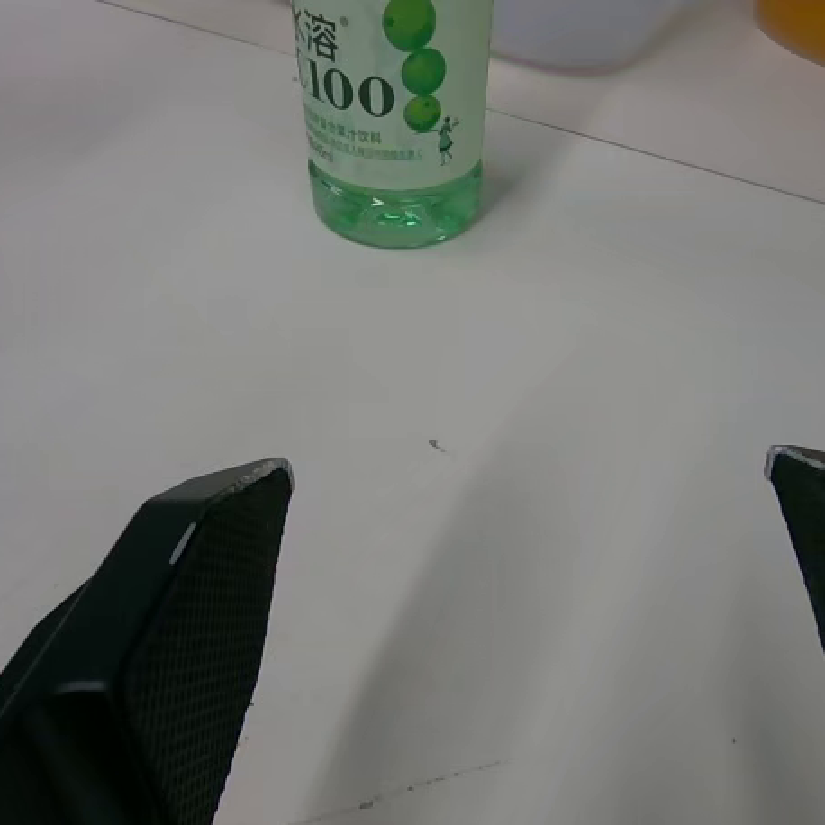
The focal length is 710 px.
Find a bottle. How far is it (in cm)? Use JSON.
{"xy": [395, 71], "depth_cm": 20.4}
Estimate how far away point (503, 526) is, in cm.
18.0
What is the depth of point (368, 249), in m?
0.26
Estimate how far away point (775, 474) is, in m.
0.10
